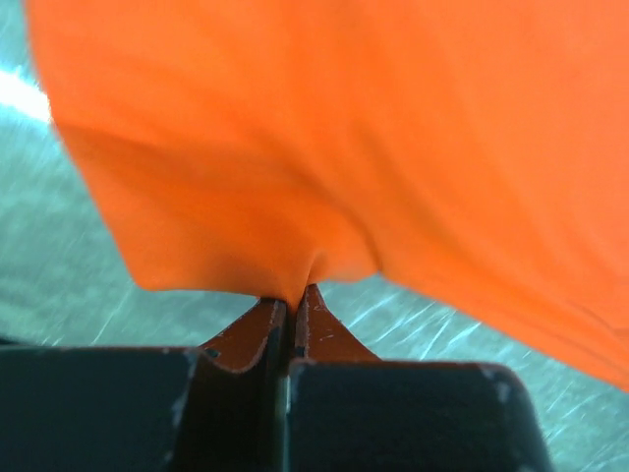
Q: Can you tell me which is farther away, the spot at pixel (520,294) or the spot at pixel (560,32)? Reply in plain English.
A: It would be the spot at pixel (520,294).
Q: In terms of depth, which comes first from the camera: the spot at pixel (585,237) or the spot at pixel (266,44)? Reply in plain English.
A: The spot at pixel (266,44) is closer.
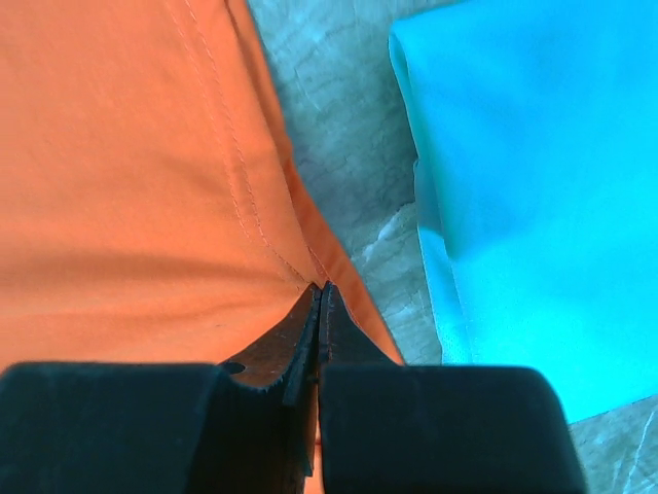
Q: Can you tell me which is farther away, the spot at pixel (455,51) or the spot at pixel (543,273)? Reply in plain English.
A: It would be the spot at pixel (543,273).
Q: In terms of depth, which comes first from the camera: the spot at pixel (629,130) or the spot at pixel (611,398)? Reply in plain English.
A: The spot at pixel (629,130) is closer.
